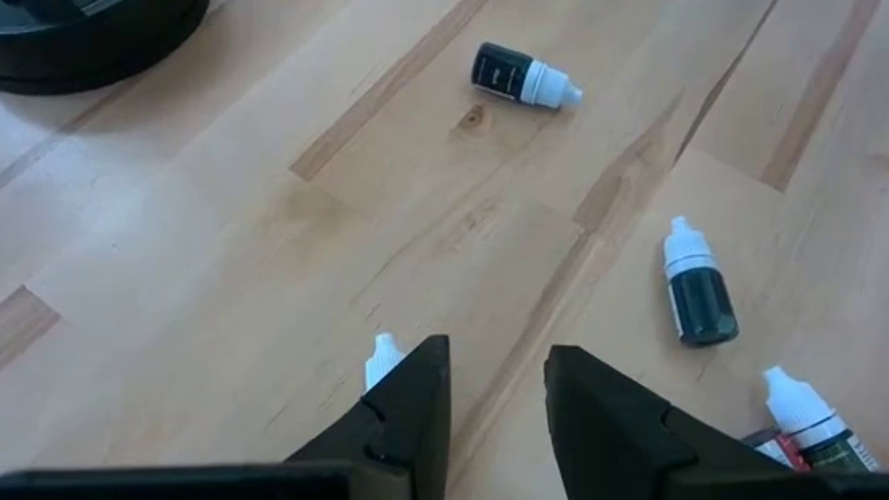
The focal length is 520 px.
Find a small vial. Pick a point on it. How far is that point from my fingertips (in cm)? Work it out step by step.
Where the fingertips would meet: at (504, 360), depth ≈ 11.0 cm
Small vial: at (513, 76), depth ≈ 22.3 cm
Forward = object depth - fingertip depth = 22.3 - 11.0 = 11.3 cm
Right of the fingertips ≈ 1.5 cm
Down from the fingertips ≈ -10.2 cm
Total distance = sqrt(forward^2 + right^2 + down^2) = sqrt(11.3^2 + 1.5^2 + (-10.2)^2) = 15.3 cm
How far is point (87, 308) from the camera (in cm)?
19.0
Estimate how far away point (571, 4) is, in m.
0.265
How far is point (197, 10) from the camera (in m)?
0.251
